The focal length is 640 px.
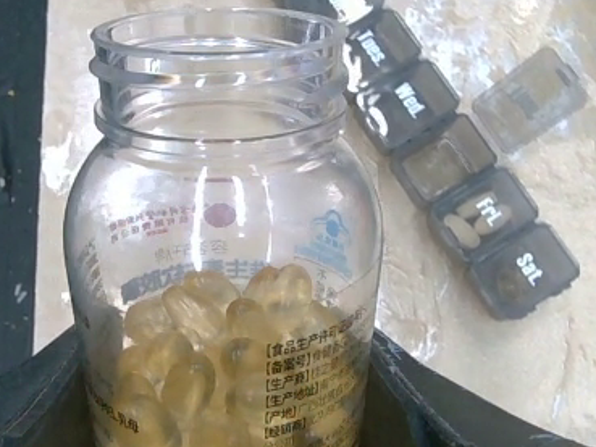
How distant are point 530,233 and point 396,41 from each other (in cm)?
10.0

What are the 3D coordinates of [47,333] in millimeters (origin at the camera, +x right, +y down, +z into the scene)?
(-110, 48, 267)

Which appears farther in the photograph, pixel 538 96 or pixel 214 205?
pixel 538 96

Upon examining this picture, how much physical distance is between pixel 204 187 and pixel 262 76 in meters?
0.017

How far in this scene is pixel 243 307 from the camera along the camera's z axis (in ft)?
0.295

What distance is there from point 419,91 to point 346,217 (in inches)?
7.82

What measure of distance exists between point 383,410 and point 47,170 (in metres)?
0.230

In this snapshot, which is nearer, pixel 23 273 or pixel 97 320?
pixel 97 320

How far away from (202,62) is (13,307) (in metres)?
0.234

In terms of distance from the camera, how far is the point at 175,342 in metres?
0.091

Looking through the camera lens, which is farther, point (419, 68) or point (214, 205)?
point (419, 68)

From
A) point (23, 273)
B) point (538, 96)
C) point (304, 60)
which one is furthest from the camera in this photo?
point (538, 96)

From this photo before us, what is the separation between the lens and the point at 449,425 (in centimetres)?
8.4

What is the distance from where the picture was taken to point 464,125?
281 mm

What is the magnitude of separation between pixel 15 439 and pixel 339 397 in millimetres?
50

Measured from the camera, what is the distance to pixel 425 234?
291mm

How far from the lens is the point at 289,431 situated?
0.323 feet

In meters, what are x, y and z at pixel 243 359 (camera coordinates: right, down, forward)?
(-0.008, 0.020, 0.092)

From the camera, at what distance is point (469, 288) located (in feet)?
0.941

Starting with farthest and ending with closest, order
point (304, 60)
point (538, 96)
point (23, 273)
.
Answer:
1. point (538, 96)
2. point (23, 273)
3. point (304, 60)

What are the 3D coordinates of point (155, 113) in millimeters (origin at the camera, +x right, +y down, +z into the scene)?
(-18, -14, 78)

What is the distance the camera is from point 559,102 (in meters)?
0.310

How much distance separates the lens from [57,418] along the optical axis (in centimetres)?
9.2
